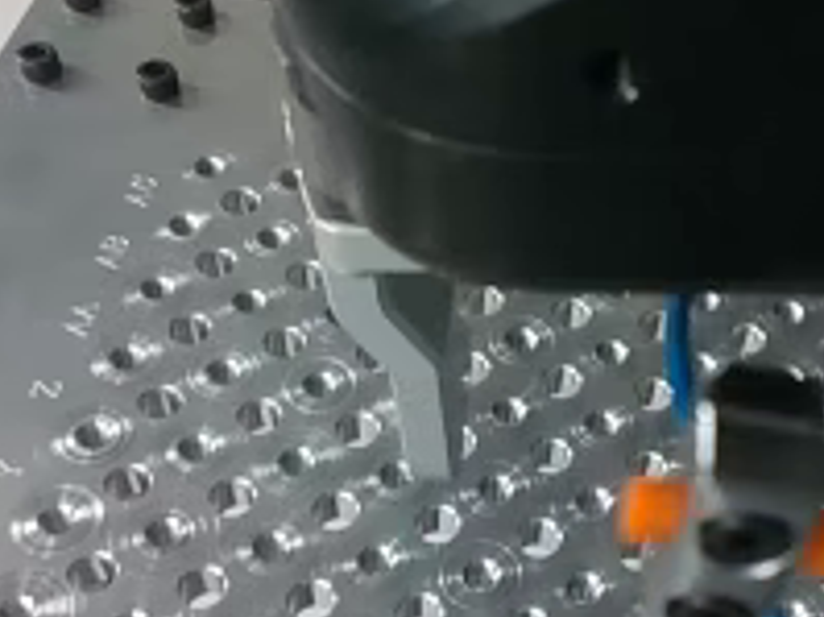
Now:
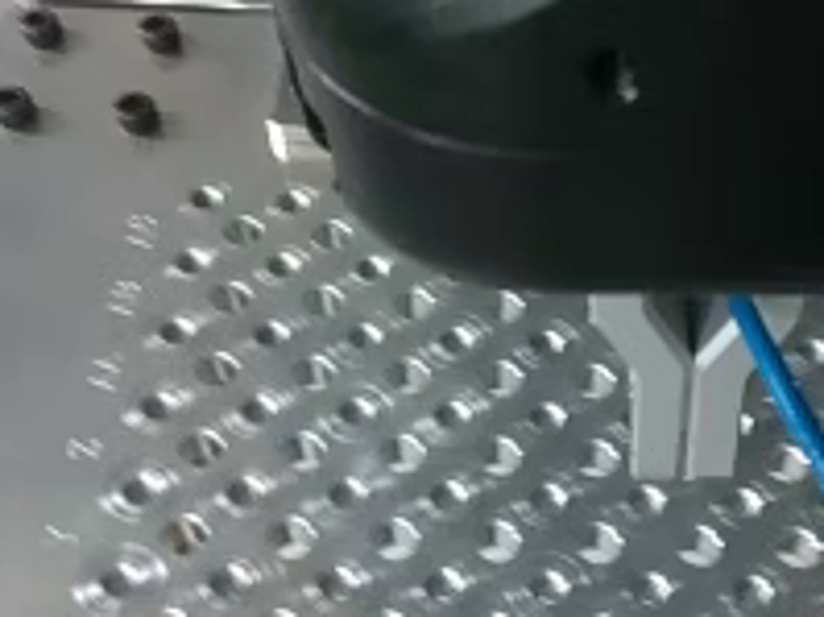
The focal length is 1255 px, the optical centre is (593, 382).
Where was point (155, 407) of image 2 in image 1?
[123, 359]
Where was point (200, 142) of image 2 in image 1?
[215, 113]
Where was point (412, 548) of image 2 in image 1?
[352, 522]
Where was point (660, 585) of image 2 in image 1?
[594, 585]
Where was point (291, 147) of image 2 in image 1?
[298, 127]
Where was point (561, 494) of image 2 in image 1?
[509, 486]
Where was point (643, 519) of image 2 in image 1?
[587, 520]
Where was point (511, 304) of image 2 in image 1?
[492, 298]
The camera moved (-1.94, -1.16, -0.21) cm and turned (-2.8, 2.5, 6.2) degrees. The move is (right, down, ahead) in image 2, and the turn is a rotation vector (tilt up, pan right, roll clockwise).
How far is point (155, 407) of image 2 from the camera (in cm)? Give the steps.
In image 1: (123, 359)
Lens distortion: small
With the camera's turn undone = (123, 359) rotated by (2.8, -2.5, -6.2) degrees = (56, 352)
Parallax in x = 56 - 155 = -99 px
Pixels from centre = 56 - 593 = -537 px
Depth = (focal length * move right - pixels from centre * move ahead) / parallax = (1255 * (-1.94) - (-537) * (-0.21)) / (-99) = (-2434.7 - 112.77) / (-99) = -2547.47 / (-99) = 25.7 cm
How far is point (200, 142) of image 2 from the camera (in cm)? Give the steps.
In image 1: (215, 113)
Lens distortion: small
With the camera's turn undone = (215, 113) rotated by (2.8, -2.5, -6.2) degrees = (119, 90)
Parallax in x = 119 - 200 = -81 px
Pixels from centre = 119 - 593 = -474 px
Depth = (focal length * move right - pixels from centre * move ahead) / parallax = (1255 * (-1.94) - (-474) * (-0.21)) / (-81) = (-2434.7 - 99.54) / (-81) = -2534.24 / (-81) = 31.3 cm
